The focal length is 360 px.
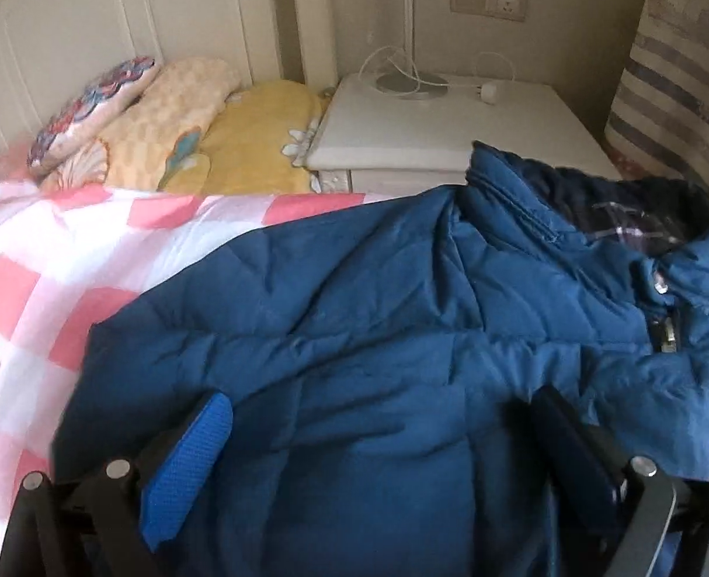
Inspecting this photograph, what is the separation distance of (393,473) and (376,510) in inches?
0.47

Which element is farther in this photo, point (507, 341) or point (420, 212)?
point (420, 212)

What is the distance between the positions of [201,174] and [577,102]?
907mm

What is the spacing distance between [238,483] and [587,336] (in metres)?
0.14

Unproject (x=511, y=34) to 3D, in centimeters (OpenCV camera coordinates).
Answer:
(35.3, -59.8, 62.3)

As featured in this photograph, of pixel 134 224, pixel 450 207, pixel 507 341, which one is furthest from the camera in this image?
pixel 134 224

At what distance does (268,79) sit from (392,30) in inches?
12.62

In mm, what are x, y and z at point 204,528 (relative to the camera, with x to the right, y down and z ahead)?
(-46, 70, 82)

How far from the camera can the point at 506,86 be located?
2.237 ft

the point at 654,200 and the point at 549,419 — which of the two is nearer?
the point at 549,419

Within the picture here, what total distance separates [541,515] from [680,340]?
0.12 m

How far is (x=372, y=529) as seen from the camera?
0.264 feet

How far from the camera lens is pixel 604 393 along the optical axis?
0.314ft

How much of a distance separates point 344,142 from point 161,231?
0.41 m

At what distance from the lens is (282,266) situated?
0.16 meters

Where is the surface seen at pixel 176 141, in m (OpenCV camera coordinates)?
(-0.329, -0.266, 0.558)

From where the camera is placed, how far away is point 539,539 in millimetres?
72

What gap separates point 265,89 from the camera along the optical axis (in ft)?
2.31

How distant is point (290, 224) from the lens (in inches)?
7.05

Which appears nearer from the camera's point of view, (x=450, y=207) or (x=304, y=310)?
(x=304, y=310)

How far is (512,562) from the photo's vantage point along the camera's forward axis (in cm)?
6.9

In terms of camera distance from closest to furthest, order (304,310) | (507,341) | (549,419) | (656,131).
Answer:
(549,419), (507,341), (304,310), (656,131)

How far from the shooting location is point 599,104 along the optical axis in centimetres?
70.3
